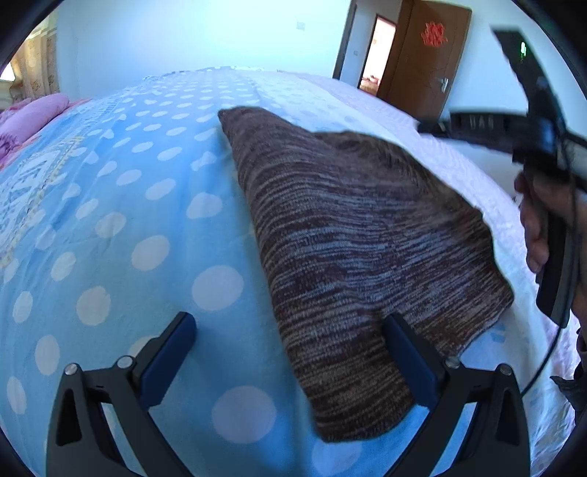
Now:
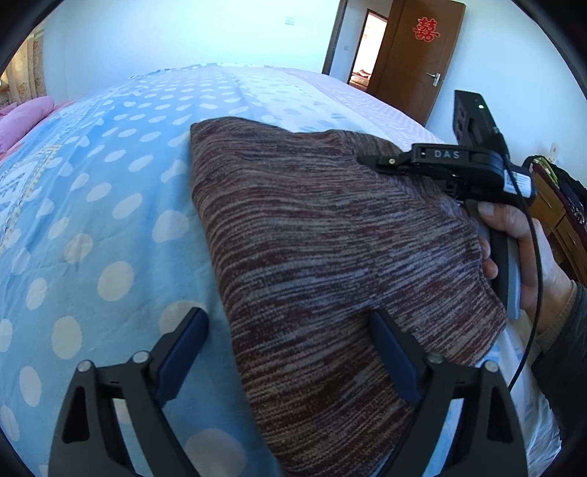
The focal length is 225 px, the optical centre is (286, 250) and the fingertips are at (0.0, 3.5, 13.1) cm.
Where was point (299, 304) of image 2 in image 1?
[337, 263]
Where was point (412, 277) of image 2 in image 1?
[424, 255]
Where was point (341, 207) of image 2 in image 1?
[369, 187]
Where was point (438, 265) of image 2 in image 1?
[447, 245]
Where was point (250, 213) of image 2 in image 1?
[296, 184]
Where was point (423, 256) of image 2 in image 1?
[433, 237]
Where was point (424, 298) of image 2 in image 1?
[435, 274]
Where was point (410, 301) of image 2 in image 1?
[423, 275]
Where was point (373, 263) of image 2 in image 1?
[391, 240]
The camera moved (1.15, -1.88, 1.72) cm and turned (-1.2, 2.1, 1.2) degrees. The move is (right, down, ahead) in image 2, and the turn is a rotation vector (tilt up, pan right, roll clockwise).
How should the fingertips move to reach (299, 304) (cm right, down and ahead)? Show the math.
Match in image 1: (337, 263)
Lens distortion: small
With the camera's turn undone = (337, 263) rotated by (1.2, -2.1, -1.2) degrees = (329, 257)
Disparity in y = 257 − 304 = -47 px
Pixels from centre = 257 − 250 = 7 px
Depth = (focal length × move down − pixels from centre × move ahead) ÷ disparity = (225 × (-1.88) − 7 × 1.72) ÷ (-47) = (-423 − 12.04) ÷ (-47) = -435.04 ÷ (-47) = 9.3 cm
Right of the camera = (x − centre x) × depth ÷ focal length = (299 − 286) × 9.3 ÷ 225 = 0.5 cm
Down from the camera = (y − centre y) × depth ÷ focal length = (304 − 250) × 9.3 ÷ 225 = 2.2 cm
Offset = (right, down, depth) − fingertips = (0.5, 2.2, 9.3) − (0.0, 3.5, 13.1) = (0.5, -1.3, -3.8) cm
Would closing now pinch that exact spot? no
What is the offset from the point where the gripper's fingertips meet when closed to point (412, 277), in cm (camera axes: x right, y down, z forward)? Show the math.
Match in image 1: (424, 255)
Lens distortion: too large to triangulate
Depth ≈ 11.8 cm
Right of the camera ≈ 7.5 cm
Down from the camera ≈ 1.6 cm
Offset = (right, down, depth) − fingertips = (7.5, 1.6, 11.8) − (0.0, 3.5, 13.1) = (7.5, -1.9, -1.3) cm
Would closing now pinch that exact spot? no
